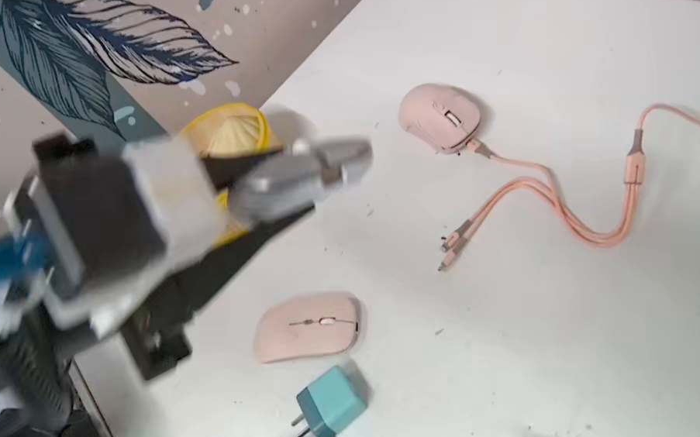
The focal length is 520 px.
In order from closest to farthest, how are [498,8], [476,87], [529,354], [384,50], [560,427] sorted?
[560,427]
[529,354]
[476,87]
[498,8]
[384,50]

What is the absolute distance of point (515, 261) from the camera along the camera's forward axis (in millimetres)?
458

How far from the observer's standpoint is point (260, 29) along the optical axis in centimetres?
79.0

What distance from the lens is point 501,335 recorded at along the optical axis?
42.6 cm

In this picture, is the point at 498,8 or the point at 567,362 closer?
the point at 567,362

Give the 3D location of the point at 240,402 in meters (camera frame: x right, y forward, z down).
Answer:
(-0.105, 0.499, 0.167)

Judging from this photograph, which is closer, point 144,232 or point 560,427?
point 144,232

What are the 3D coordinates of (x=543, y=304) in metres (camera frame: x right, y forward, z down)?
(0.161, 0.426, 0.067)

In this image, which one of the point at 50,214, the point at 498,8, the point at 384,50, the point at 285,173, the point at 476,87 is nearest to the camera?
the point at 50,214

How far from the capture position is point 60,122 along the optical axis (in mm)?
669

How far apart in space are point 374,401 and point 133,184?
34.5cm

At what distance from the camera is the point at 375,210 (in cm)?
56.1

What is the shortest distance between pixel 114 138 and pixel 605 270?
616mm

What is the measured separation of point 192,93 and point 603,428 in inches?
25.32

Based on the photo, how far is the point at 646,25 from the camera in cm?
54.5

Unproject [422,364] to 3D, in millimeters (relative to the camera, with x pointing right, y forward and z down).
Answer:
(63, 441, 118)

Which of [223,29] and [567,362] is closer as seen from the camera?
[567,362]

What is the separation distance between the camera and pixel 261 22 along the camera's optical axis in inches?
30.88

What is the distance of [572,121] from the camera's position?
51.7 centimetres

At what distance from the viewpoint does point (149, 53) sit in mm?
705

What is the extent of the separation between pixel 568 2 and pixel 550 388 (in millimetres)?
432

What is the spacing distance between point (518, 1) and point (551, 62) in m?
0.119

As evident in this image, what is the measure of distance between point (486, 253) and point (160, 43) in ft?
1.647
